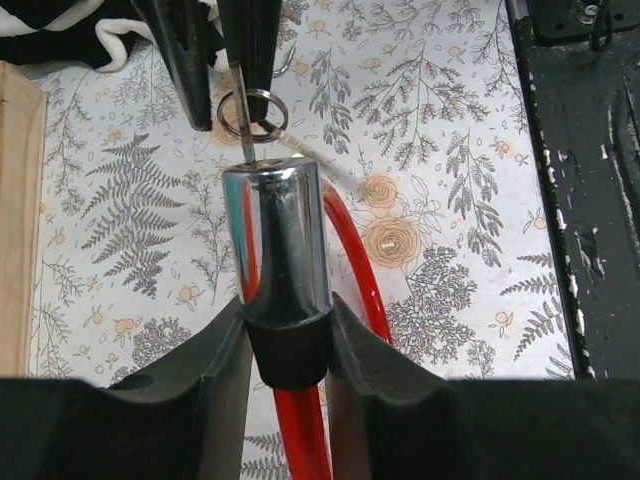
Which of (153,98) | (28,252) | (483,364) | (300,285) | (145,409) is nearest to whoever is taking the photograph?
(145,409)

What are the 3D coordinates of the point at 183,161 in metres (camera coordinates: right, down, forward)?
(-0.121, -0.069, 0.375)

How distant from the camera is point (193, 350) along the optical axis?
9.0 cm

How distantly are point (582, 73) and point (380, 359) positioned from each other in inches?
13.48

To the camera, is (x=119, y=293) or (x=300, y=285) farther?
(x=119, y=293)

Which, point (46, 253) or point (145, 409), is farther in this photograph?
point (46, 253)

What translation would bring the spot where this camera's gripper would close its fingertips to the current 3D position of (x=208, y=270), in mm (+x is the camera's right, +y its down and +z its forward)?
(-79, 4, 190)

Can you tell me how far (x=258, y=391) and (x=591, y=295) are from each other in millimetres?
233

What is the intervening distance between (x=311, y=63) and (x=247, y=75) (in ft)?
1.014

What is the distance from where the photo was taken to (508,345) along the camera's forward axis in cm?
28.7

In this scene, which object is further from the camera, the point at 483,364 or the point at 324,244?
the point at 483,364

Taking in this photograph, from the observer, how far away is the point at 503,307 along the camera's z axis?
29.5 centimetres

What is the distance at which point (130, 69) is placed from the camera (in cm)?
41.9

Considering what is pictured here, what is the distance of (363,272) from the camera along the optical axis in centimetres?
28.3

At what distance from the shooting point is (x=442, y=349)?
0.293 metres

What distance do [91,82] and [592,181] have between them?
0.454 m

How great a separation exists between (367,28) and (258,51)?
12.91 inches

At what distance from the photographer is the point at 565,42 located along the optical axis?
1.128ft

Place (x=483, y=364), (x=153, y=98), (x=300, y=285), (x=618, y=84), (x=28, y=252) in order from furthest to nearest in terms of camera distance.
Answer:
(x=153, y=98) → (x=28, y=252) → (x=618, y=84) → (x=483, y=364) → (x=300, y=285)

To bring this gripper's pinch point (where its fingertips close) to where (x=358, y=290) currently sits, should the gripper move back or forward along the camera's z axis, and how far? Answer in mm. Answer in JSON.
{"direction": "forward", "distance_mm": 166}

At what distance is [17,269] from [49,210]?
6.4 centimetres

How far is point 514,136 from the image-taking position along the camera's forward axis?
33.1 cm

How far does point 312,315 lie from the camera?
0.109 m

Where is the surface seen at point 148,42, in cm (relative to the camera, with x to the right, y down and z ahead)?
(-17.4, -20.0, 42.5)

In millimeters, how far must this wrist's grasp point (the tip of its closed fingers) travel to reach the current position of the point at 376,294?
149

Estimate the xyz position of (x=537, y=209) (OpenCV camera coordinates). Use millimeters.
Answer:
(153, -21, 311)

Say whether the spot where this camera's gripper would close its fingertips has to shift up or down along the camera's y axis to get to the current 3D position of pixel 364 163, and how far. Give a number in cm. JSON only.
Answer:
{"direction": "up", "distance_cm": 8.1}
